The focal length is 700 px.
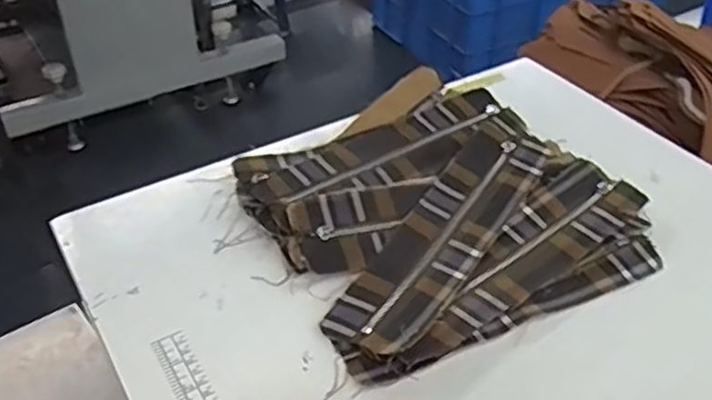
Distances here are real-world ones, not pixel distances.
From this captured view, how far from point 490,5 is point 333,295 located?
63.31 inches

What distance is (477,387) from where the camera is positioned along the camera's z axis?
45.1 centimetres

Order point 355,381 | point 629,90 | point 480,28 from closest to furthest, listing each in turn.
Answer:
point 355,381, point 629,90, point 480,28

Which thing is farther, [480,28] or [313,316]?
[480,28]

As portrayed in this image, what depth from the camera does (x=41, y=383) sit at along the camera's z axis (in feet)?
2.549

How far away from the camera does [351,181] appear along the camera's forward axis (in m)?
0.578

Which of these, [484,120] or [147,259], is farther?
[484,120]

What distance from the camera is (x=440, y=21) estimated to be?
2111 mm

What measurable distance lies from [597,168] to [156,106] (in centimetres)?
161.1

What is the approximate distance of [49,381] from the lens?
78.0cm

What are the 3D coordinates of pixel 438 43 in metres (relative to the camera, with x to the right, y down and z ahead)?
(0.256, -0.486, 2.186)

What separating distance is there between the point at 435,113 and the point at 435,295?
0.666ft

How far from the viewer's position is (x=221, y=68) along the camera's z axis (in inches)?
79.38

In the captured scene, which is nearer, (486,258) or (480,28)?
(486,258)

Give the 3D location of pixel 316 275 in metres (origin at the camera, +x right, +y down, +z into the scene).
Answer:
(-0.029, 0.056, 0.523)

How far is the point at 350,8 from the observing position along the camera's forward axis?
2.746 m

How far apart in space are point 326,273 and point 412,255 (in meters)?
0.066

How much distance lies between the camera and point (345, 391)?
0.452m

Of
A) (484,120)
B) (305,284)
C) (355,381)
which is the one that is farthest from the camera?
(484,120)

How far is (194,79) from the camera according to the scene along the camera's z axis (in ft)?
6.556

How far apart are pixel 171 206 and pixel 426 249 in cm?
21.7

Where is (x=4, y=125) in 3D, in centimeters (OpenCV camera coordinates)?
(-89.0, -18.8, 178.3)

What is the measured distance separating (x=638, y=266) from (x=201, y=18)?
190.8 centimetres
